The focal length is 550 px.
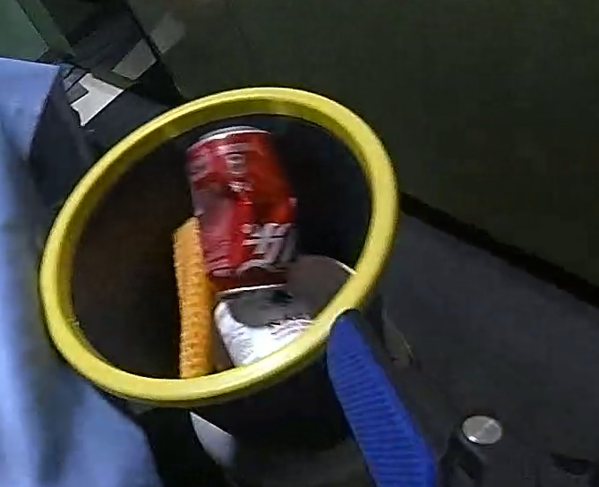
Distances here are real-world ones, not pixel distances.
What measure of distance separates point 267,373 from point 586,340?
2.724ft

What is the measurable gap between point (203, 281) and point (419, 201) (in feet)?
2.685

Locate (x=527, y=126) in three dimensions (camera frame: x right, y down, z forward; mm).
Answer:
(317, -145, 694)

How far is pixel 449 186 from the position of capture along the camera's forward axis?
94.4 cm

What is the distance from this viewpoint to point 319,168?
1.275ft

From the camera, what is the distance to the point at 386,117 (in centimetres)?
90.7

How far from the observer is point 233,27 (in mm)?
983

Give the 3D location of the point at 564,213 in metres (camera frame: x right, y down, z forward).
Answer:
(0.413, -0.033, 0.779)

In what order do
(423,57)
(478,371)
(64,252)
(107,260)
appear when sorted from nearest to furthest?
(64,252) → (107,260) → (423,57) → (478,371)

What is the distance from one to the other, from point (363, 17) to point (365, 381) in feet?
2.388

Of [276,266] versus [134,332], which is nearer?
[276,266]

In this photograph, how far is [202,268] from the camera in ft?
1.341

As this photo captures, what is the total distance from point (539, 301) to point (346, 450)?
24.76 inches

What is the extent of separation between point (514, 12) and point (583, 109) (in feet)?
0.477

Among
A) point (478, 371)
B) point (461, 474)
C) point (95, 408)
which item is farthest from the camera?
point (478, 371)

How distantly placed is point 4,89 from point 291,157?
1.127ft

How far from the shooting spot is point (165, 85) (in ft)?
5.163

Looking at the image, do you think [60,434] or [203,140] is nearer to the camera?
[60,434]

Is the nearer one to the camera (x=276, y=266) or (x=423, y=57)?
(x=276, y=266)

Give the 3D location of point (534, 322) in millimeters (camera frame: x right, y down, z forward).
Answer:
(436, 150, 938)

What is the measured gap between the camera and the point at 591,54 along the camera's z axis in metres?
0.529

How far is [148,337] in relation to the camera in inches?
16.36

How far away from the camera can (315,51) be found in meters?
0.886
